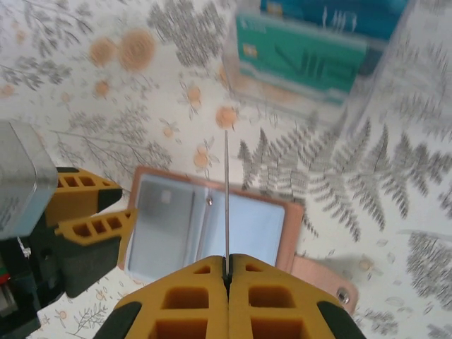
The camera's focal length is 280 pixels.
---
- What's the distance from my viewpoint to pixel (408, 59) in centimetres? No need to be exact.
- 20 centimeters
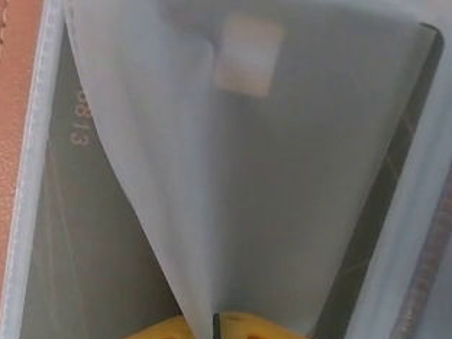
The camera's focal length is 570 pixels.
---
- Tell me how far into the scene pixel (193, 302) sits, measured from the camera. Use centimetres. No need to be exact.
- 10 centimeters
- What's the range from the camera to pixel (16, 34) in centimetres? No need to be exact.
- 9 centimeters
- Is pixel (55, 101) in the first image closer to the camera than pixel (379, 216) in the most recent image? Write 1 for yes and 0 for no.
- 0
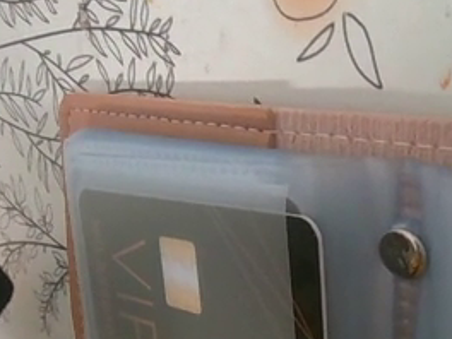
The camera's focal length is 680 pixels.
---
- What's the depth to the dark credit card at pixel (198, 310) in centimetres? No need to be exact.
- 10 centimeters
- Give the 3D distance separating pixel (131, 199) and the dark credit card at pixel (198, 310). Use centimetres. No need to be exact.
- 2 centimeters
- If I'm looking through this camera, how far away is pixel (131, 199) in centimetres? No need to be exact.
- 11 centimeters
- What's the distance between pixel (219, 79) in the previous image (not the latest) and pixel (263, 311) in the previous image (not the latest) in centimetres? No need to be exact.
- 4 centimeters
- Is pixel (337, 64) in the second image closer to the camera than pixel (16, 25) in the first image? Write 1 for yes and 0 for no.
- 1
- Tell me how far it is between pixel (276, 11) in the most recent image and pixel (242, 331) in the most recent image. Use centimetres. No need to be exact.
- 5 centimeters
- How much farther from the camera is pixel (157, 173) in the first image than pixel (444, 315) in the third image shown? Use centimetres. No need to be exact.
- 18 centimeters
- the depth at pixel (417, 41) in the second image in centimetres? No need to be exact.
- 9 centimeters
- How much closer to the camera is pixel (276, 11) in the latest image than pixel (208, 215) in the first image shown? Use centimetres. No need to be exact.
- 15 centimeters
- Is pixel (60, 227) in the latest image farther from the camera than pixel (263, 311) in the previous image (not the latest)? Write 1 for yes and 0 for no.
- 1
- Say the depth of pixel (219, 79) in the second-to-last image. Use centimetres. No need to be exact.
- 9 centimeters
